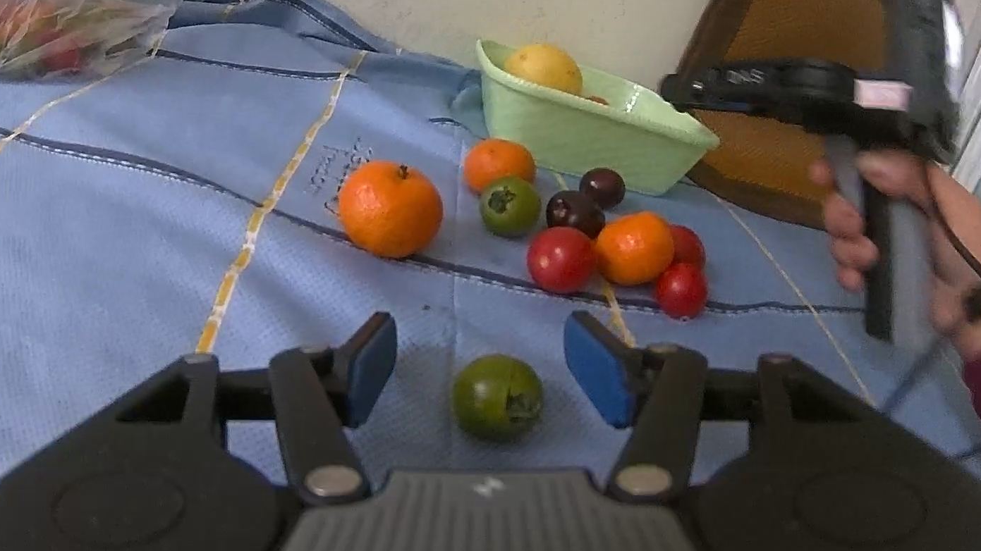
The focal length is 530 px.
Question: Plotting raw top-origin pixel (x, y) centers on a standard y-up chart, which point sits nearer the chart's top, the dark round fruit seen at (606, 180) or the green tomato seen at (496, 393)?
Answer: the green tomato

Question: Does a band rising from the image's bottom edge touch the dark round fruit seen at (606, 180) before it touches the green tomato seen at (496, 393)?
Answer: no

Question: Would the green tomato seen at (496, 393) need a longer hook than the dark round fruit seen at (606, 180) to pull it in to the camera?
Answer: no

